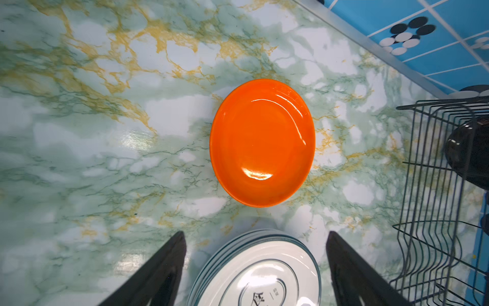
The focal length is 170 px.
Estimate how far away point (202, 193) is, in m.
0.221
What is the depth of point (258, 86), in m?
0.212
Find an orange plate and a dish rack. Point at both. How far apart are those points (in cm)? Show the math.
Orange plate: at (262, 132), depth ~ 23.7 cm
Dish rack: at (444, 274), depth ~ 47.1 cm
Gap across the image ~ 62.4 cm
Depth gap = 47.1 - 23.7 = 23.4 cm
Distance = sqrt(gap across the image**2 + depth gap**2) = sqrt(62.4**2 + 23.4**2) = 66.6 cm
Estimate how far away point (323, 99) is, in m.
0.284
